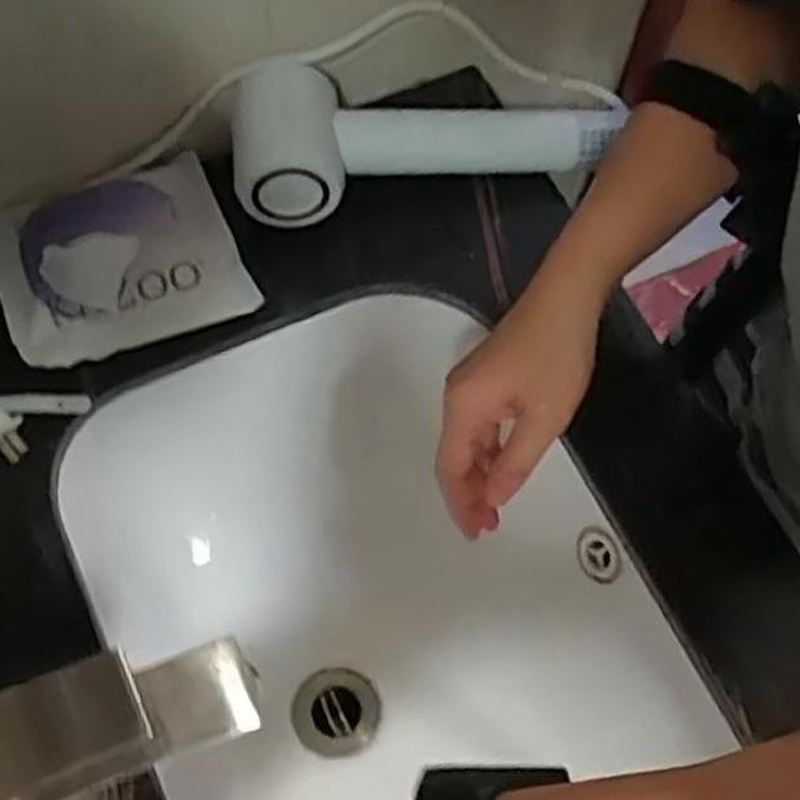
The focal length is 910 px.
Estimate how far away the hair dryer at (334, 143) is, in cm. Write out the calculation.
Opposite edges: (235, 102), (604, 153)
Real span ~ 23.3 cm
Span in pixels = sqrt((604 - 235)**2 + (153 - 102)**2) = 373 px
Distance from the camera = focal length * real span / span in pixels = 910 * 23.3 / 373 = 56.8 cm
